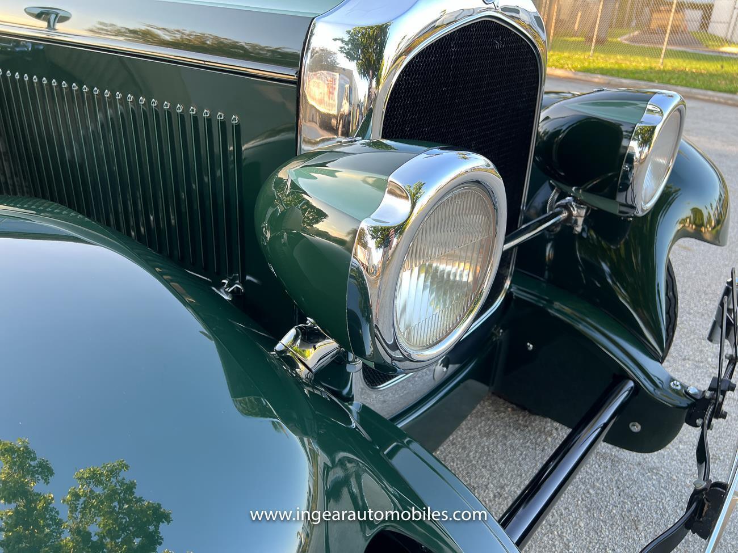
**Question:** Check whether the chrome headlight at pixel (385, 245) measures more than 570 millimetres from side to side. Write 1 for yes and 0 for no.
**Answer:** 0

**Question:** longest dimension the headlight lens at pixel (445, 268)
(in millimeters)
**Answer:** About 223 millimetres.

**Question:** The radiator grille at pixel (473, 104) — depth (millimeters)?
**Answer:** About 1476 millimetres.

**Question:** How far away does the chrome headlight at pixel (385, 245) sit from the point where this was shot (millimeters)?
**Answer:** About 1057 millimetres.

